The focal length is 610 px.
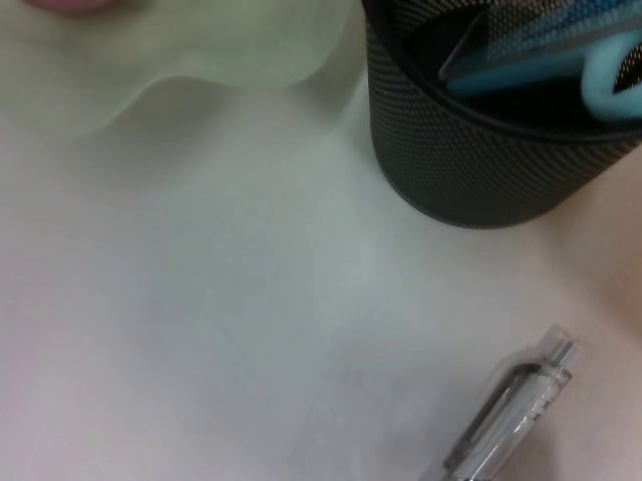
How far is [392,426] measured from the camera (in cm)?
20.4

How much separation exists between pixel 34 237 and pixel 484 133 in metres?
0.177

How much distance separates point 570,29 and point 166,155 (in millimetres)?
144

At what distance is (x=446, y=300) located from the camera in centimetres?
20.9

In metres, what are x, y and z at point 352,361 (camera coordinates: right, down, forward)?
(0.009, 0.041, 0.209)

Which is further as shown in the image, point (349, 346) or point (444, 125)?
point (349, 346)

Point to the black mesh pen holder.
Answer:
(482, 161)

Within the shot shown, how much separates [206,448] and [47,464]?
57 millimetres

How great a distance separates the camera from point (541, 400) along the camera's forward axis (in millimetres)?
199

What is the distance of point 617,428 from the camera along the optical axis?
19.7 centimetres

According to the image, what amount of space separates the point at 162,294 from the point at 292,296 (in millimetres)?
47

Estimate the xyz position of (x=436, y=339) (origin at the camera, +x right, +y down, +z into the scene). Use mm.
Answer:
(37, 33, 207)

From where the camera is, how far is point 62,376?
0.218m

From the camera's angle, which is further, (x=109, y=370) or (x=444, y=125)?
(x=109, y=370)

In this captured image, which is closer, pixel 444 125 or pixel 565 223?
pixel 444 125

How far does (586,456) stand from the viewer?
0.646 ft

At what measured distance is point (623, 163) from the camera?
21.0cm

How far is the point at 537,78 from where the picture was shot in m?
0.162
